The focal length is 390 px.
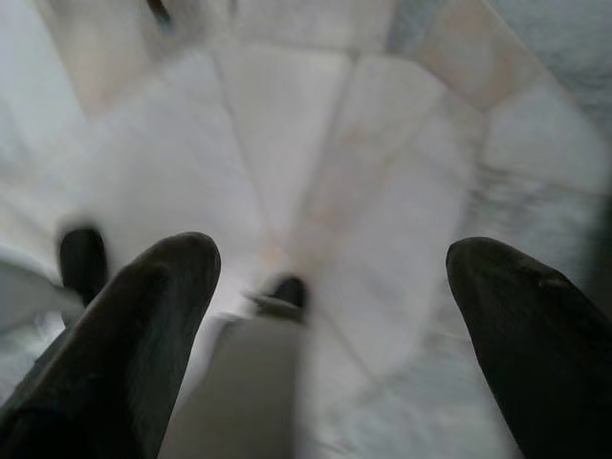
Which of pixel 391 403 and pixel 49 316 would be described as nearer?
pixel 49 316

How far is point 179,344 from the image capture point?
0.08 m

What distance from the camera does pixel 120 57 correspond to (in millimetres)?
594

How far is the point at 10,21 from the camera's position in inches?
23.37

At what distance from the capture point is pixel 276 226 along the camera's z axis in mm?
621

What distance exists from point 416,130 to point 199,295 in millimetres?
576

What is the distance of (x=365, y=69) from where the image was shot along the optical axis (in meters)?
0.59

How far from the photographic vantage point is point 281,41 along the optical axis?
591mm

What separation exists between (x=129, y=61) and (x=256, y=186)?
27.7cm

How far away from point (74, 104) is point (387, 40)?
1.649 feet

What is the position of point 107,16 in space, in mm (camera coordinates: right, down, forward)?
(-305, -324, 588)

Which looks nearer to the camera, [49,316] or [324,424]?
[49,316]

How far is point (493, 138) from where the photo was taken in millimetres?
605

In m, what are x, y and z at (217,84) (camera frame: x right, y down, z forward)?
(-0.137, -0.221, 0.597)

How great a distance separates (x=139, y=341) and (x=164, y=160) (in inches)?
23.47

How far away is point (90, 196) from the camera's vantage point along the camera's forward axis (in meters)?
0.62

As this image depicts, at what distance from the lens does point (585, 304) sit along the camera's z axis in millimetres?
66

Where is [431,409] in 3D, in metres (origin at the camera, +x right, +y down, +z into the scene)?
(0.217, 0.314, 0.653)

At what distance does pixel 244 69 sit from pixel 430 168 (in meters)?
0.33

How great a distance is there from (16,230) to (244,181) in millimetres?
380
